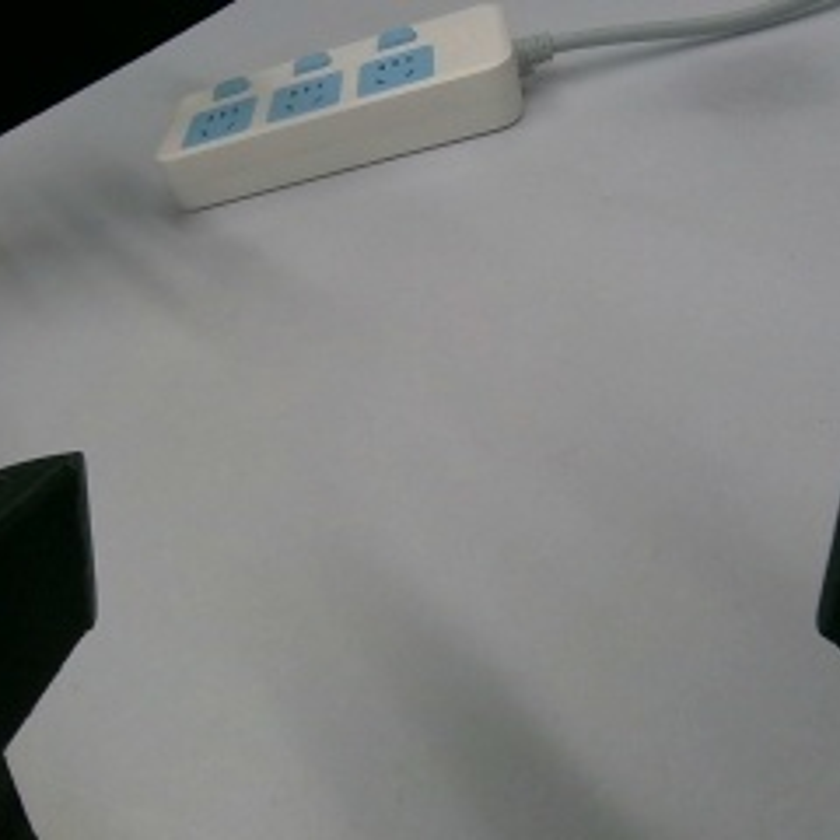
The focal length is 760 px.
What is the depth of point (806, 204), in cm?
23.9
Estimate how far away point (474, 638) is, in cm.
18.0
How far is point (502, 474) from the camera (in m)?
0.208
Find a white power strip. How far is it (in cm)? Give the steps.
Position in the image: (379, 96)
Opposite edges: (157, 156), (515, 60)
Span in pixels = sqrt((515 - 157)**2 + (156 - 60)**2) = 371 px
Physical span ~ 16.1 cm
Distance from the camera = focal length * physical span / span in pixels = 760 * 16.1 / 371 = 33.0 cm
